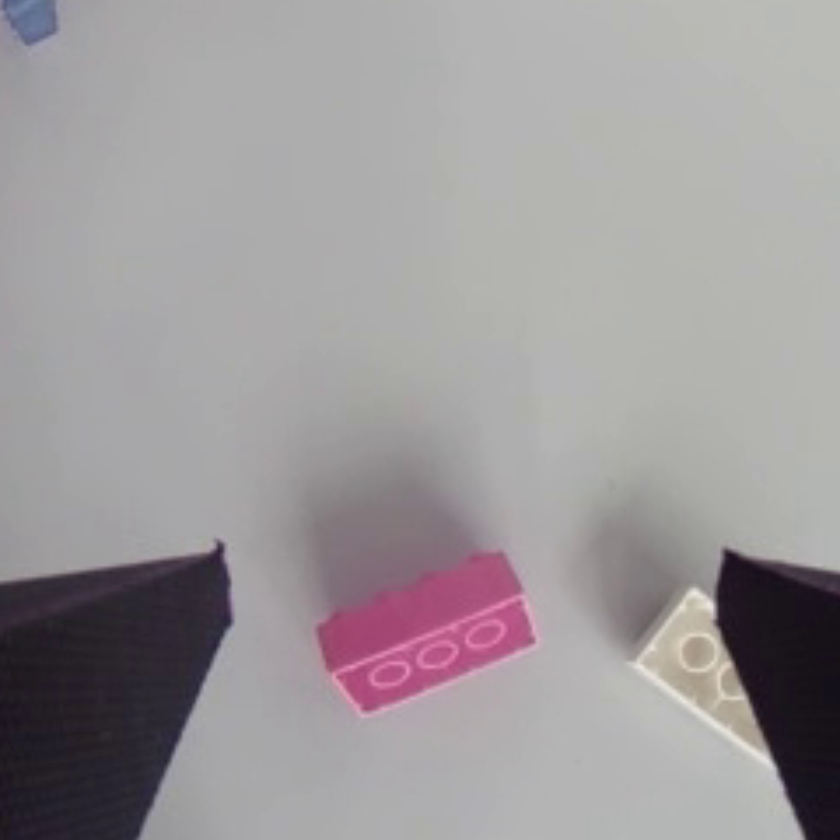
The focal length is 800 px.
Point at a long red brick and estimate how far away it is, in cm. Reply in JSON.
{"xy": [418, 638], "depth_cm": 22.3}
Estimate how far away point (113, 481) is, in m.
0.271
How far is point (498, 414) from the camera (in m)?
0.282
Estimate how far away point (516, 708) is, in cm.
24.9
